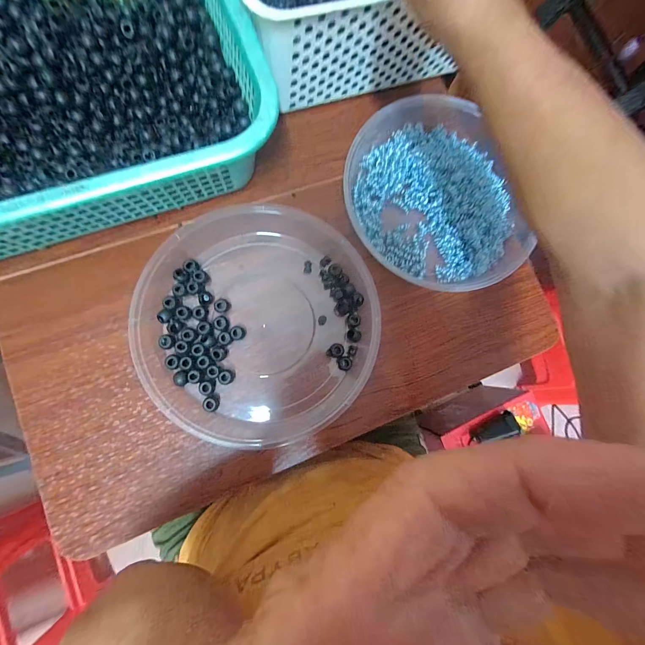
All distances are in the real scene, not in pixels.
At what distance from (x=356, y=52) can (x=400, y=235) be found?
19.6 centimetres

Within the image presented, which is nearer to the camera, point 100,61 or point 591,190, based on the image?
point 591,190

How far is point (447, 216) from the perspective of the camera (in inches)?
13.00

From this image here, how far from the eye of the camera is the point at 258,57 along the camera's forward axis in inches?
9.63

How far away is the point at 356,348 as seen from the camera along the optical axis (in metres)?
0.313

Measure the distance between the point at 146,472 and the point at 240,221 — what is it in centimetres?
27.4

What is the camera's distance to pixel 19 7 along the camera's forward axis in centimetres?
29.1

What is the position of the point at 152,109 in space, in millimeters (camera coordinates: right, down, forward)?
(-187, -234, 314)

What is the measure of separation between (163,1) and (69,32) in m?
0.104

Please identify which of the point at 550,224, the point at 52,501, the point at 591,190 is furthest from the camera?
the point at 52,501

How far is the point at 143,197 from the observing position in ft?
0.877

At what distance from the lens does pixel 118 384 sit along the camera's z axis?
0.287 meters

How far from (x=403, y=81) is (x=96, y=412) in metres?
0.525

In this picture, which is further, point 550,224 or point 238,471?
point 238,471

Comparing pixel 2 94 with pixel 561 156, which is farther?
pixel 2 94

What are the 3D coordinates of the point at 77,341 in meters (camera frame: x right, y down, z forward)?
(-0.247, 0.019, 0.289)

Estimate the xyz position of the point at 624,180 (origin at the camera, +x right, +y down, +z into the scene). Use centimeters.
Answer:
(16.2, -7.6, 15.4)

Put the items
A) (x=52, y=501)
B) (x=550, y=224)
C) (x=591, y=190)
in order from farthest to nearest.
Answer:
(x=52, y=501) → (x=550, y=224) → (x=591, y=190)

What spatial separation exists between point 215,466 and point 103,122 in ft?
1.228

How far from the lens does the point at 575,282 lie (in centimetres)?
18.1

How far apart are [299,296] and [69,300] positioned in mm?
236

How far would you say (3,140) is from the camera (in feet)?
0.961

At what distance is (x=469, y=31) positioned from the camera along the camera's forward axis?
0.616ft
